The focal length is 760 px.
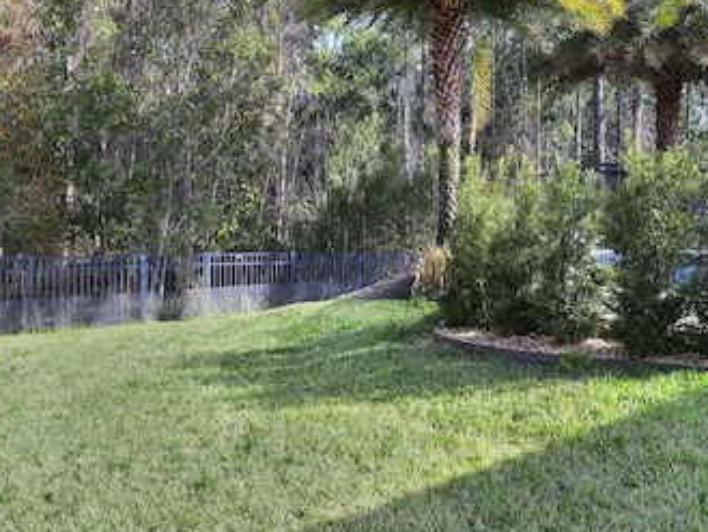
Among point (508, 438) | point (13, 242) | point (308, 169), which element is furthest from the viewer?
point (308, 169)

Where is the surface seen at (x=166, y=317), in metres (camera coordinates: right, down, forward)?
(-3.17, 0.86, 12.76)

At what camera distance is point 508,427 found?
5.00 metres

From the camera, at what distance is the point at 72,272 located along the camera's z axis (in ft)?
39.0

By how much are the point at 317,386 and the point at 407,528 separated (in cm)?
285

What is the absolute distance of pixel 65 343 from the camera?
31.1 feet

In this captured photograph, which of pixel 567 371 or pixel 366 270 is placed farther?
pixel 366 270

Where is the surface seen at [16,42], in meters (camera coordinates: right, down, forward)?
(-5.94, -3.93, 12.78)

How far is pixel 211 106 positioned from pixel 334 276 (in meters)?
4.17

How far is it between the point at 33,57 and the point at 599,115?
14.7 m

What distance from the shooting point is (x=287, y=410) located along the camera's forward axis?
18.4 feet

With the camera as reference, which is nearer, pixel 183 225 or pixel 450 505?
pixel 450 505

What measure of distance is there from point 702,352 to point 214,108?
1036cm

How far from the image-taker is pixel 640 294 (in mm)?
6342

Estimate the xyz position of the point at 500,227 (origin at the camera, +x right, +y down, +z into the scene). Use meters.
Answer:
(1.46, -0.40, 7.65)

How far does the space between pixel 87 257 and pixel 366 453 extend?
891 cm

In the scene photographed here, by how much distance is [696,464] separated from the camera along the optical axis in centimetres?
417

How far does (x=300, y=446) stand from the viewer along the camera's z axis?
474 centimetres

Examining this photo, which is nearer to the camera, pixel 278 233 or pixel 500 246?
pixel 500 246

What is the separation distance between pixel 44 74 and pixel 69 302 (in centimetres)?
441

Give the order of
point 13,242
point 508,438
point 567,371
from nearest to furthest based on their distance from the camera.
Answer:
point 508,438, point 567,371, point 13,242

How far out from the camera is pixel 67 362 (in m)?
7.96

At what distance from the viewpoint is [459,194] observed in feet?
27.4
